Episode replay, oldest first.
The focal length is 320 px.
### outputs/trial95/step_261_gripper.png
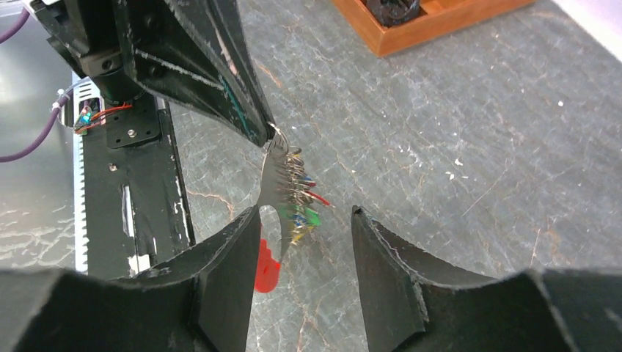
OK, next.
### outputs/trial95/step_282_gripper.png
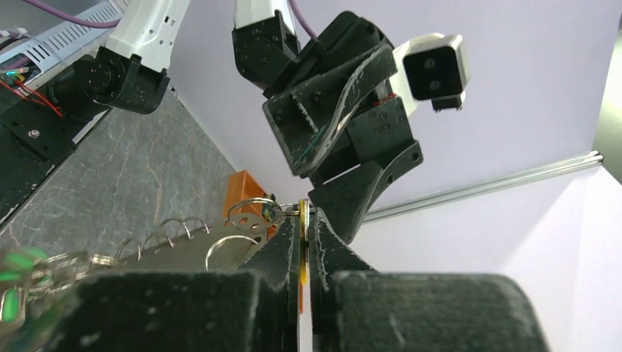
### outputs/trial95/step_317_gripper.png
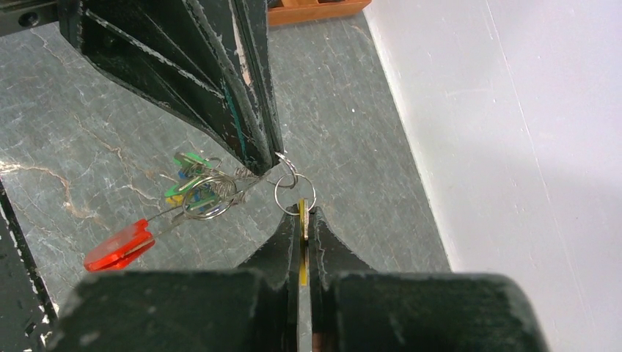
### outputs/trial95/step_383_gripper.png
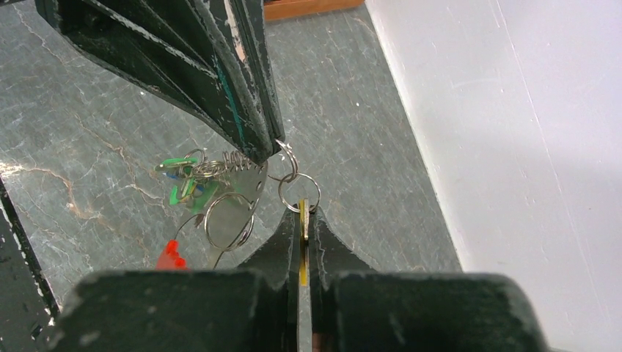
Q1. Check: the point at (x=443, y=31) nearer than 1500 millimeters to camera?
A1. yes

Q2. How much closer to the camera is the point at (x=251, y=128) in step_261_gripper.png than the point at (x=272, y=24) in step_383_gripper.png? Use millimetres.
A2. 385 millimeters

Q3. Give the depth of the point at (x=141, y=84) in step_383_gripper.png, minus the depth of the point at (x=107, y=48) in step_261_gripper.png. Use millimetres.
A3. -50 millimeters

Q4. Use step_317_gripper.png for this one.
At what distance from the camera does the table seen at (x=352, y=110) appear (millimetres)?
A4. 661 millimeters

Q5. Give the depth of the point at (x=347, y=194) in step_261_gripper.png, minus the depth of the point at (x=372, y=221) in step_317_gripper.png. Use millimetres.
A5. -239 millimeters

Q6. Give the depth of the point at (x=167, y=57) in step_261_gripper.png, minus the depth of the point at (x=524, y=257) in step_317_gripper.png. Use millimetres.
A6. -509 millimeters

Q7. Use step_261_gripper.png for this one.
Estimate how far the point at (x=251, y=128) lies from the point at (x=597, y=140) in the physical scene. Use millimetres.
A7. 509 millimeters

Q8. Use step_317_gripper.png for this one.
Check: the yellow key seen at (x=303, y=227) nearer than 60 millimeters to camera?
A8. no

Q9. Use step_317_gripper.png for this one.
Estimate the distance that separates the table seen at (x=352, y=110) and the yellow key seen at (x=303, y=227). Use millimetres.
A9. 575 millimeters

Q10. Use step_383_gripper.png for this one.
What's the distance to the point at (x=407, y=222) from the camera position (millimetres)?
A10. 677 millimeters

